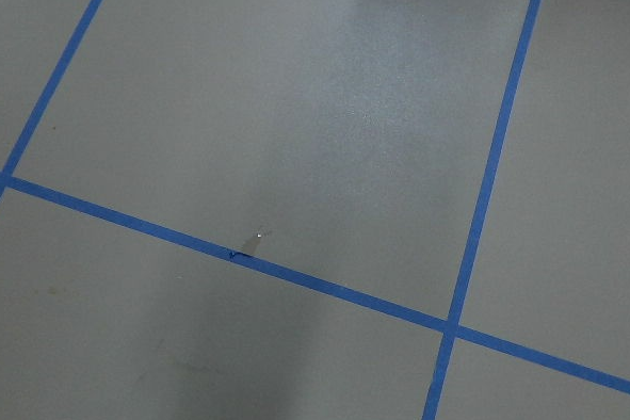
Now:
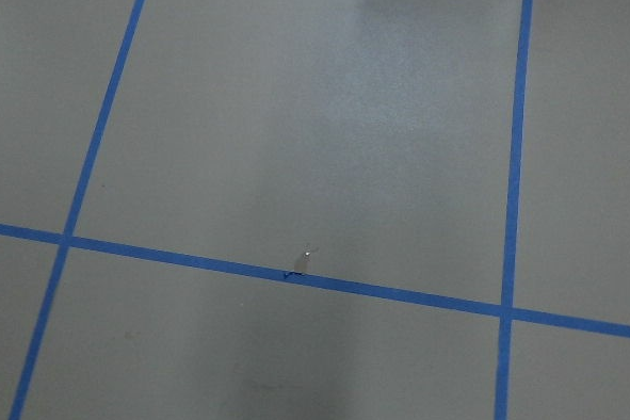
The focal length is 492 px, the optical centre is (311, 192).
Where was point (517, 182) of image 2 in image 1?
[487, 198]
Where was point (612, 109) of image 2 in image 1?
[596, 140]
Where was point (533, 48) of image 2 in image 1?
[529, 63]
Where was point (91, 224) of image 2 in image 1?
[33, 167]
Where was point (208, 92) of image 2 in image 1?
[183, 48]
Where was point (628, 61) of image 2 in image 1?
[621, 93]
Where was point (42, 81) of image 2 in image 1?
[7, 5]
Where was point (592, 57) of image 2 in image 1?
[586, 83]
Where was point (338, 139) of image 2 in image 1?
[312, 121]
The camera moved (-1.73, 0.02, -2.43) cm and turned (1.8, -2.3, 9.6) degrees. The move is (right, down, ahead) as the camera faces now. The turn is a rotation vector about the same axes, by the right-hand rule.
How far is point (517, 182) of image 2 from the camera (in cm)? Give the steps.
Match in image 1: (487, 198)
Lens distortion: small
Without the rotation = (487, 198) rotated by (-1.8, 2.3, -9.6) degrees = (509, 182)
Disparity in x = 509 − 517 = -8 px, too small to triangulate
Estimated depth ≈ 45.6 cm
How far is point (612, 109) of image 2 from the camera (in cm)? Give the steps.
Match in image 1: (596, 140)
Lens distortion: small
Without the rotation = (596, 140) rotated by (-1.8, 2.3, -9.6) degrees = (610, 105)
Disparity in y = 105 − 109 = -4 px, too small to triangulate
Estimated depth ≈ 47.2 cm
